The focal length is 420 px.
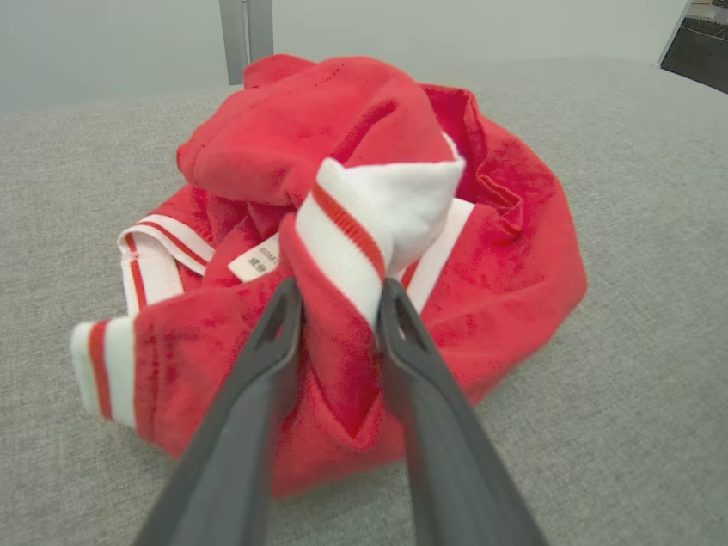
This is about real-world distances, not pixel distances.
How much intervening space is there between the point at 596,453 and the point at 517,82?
0.378 metres

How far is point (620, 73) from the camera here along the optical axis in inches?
20.31

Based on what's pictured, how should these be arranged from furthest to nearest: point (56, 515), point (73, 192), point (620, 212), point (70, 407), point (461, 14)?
point (461, 14) > point (620, 212) > point (73, 192) > point (70, 407) > point (56, 515)

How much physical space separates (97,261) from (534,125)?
326 millimetres

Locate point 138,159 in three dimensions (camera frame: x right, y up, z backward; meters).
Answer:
(-0.140, 0.071, -0.249)

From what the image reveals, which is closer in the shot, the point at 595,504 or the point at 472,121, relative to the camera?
the point at 595,504

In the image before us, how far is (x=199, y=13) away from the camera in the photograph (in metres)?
0.566

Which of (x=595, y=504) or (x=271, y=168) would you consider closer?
(x=271, y=168)

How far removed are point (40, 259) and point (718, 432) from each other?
0.303m

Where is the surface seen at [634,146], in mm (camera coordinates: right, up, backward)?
(210, 99, -340)

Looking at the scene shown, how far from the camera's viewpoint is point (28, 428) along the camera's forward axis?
132 mm

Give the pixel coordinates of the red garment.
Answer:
(508, 257)

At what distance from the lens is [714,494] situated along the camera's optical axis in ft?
0.528

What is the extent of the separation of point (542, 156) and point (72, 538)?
0.326m

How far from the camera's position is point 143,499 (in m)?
0.125

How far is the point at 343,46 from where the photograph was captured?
68.9cm

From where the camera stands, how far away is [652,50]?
3.361 feet

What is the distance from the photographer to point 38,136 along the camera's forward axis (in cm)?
26.8
